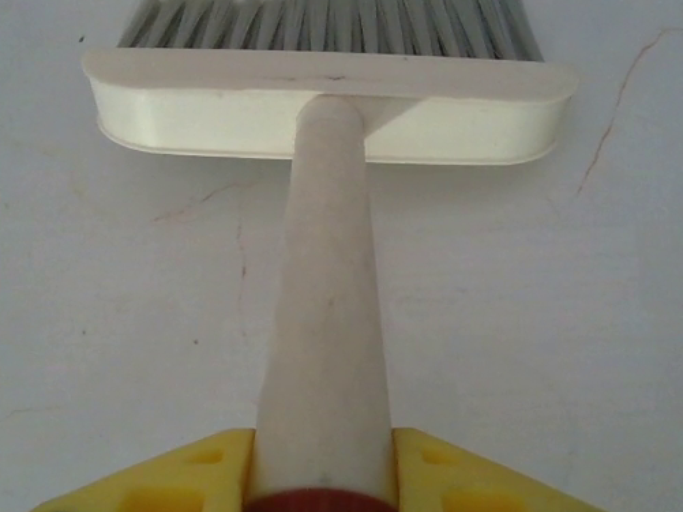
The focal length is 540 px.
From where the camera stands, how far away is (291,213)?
0.13 m

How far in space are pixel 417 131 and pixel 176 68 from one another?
75 mm

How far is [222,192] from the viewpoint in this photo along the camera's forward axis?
0.681 ft

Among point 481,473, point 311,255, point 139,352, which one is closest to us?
point 481,473

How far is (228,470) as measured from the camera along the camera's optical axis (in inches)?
3.02

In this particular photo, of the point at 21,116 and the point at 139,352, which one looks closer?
the point at 139,352

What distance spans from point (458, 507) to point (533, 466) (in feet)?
0.36

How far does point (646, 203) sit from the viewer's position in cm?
18.7

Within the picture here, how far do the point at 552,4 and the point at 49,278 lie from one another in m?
0.23

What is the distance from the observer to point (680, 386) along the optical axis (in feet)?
0.56

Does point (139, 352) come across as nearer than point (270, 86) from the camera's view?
No

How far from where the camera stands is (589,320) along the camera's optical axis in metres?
0.18

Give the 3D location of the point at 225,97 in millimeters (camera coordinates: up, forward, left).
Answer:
(47, 156, 34)

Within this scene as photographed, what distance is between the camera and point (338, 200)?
12.4cm

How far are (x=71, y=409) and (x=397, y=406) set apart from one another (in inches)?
4.70

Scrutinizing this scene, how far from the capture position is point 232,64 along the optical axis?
16.2 centimetres

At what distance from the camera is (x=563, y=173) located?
0.19 meters

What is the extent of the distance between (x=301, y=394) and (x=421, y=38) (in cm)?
15.6

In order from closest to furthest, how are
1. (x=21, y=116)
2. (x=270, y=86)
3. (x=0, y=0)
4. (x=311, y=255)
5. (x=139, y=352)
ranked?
(x=311, y=255), (x=270, y=86), (x=139, y=352), (x=21, y=116), (x=0, y=0)

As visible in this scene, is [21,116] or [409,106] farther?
[21,116]

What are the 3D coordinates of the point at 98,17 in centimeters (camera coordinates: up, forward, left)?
(10.9, 24.0, 11.1)

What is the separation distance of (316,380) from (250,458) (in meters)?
0.02

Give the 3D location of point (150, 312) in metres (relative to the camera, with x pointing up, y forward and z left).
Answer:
(-0.021, 0.198, 0.072)
